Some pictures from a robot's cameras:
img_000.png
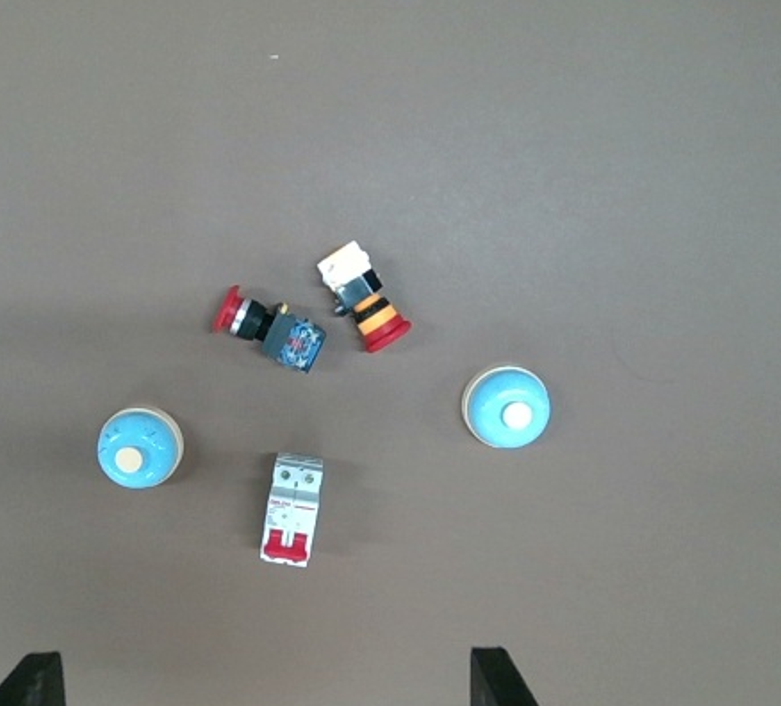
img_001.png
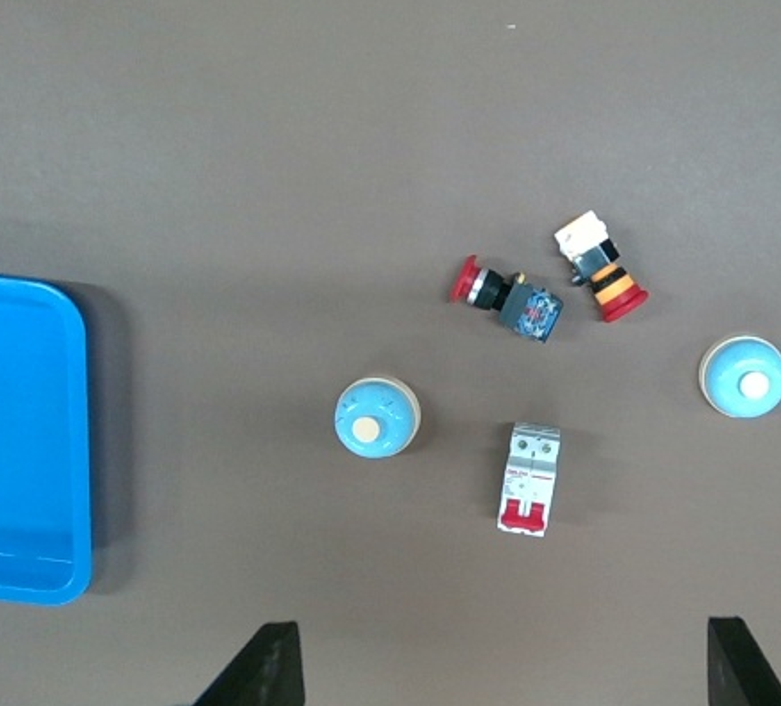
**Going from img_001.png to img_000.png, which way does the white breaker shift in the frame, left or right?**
Left

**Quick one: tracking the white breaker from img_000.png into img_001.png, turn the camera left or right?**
Right

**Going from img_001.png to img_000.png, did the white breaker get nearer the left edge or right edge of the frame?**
Left edge

